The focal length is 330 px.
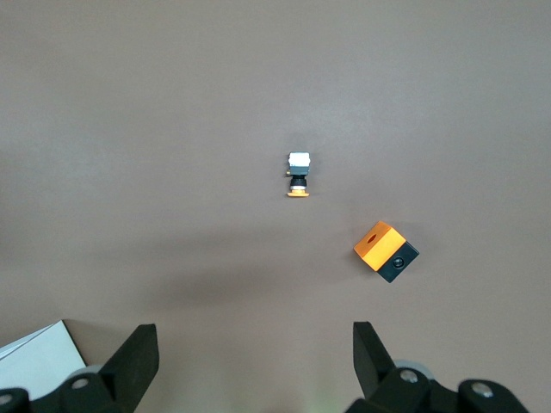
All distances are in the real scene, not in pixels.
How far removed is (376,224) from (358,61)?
0.29 m

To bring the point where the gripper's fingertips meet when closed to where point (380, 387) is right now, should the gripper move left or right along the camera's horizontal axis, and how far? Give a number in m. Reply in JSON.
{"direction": "right", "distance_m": 0.044}

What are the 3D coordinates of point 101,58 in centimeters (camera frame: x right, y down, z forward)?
(-31.6, -26.7, 59.2)

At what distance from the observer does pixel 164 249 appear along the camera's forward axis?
0.63m

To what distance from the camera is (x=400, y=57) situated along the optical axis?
57.7cm

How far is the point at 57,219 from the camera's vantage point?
2.072 feet

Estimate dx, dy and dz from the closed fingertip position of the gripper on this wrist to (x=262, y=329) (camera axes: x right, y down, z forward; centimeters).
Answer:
(-1.9, 17.9, 48.5)

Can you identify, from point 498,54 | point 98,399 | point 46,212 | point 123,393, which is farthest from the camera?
point 46,212

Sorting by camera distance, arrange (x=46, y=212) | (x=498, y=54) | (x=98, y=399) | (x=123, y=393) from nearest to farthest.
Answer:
1. (x=98, y=399)
2. (x=123, y=393)
3. (x=498, y=54)
4. (x=46, y=212)

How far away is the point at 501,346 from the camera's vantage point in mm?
639

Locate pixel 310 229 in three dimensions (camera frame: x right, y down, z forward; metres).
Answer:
(0.061, 0.040, 0.620)

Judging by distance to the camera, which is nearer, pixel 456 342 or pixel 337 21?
pixel 337 21

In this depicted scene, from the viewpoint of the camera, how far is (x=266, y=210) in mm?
618

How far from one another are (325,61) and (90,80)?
0.42 m

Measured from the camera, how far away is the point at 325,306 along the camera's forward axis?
2.096ft

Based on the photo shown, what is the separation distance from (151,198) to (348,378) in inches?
20.42

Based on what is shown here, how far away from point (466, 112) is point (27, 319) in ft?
3.03

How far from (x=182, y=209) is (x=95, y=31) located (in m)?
0.35

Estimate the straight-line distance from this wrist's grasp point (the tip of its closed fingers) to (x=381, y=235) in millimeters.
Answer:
429

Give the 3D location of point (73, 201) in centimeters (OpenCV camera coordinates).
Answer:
(-38.6, -1.2, 62.6)

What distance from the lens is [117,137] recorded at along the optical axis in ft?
2.00

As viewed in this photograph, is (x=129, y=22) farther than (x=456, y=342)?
No

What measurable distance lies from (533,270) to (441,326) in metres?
0.20

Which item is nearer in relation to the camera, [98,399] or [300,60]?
[98,399]

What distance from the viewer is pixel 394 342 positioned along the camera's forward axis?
2.114 feet

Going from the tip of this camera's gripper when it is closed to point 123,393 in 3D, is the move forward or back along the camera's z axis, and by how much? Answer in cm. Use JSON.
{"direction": "back", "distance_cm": 4.6}

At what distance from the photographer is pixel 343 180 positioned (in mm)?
607
